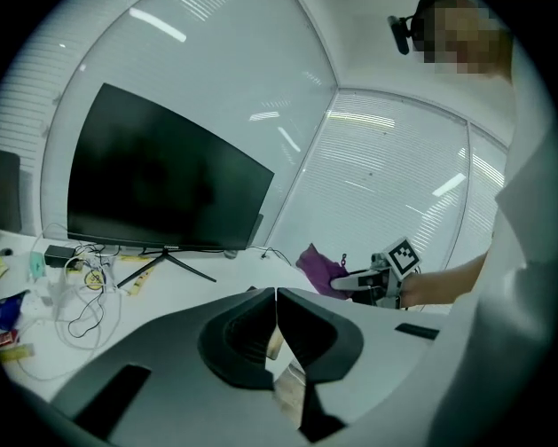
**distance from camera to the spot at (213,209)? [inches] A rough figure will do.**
16in

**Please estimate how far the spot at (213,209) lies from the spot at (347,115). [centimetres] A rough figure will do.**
120cm

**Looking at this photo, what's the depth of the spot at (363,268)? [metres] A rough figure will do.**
0.73m

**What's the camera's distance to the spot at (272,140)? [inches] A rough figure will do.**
27in

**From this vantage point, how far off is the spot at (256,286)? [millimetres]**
546mm

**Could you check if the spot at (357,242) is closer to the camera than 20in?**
no

